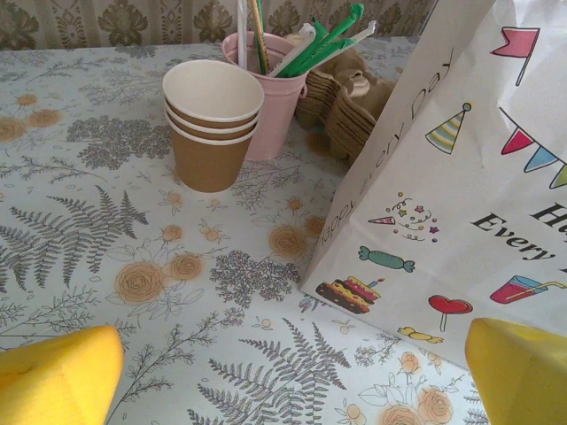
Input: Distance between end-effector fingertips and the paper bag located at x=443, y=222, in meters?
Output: 0.151 m
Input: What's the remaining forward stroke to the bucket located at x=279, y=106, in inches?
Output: 12.4 in
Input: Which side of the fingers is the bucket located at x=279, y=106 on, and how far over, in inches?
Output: left by 0.4 in
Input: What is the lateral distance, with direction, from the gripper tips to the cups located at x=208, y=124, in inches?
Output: left by 2.6 in
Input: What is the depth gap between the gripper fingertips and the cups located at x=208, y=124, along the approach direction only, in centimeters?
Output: 21.6 cm
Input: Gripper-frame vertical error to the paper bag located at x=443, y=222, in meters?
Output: down by 0.024 m
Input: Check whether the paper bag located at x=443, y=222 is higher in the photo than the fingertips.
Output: yes
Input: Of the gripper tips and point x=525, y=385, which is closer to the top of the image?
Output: the gripper tips
